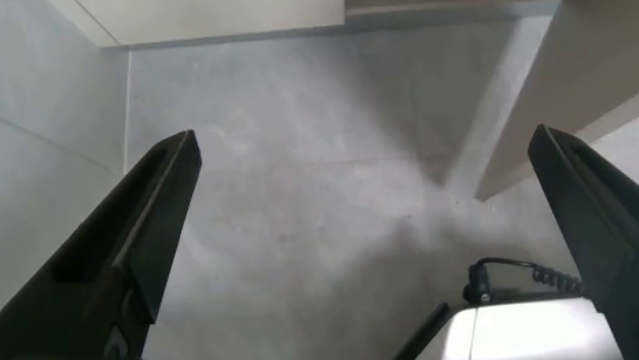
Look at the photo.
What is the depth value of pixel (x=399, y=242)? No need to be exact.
0.79 m.
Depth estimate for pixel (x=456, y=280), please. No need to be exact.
0.77 m.
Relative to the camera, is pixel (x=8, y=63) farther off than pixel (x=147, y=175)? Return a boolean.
True
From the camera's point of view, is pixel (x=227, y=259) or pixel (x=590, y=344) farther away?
Pixel (x=227, y=259).
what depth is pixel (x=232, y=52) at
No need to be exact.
0.84 m.
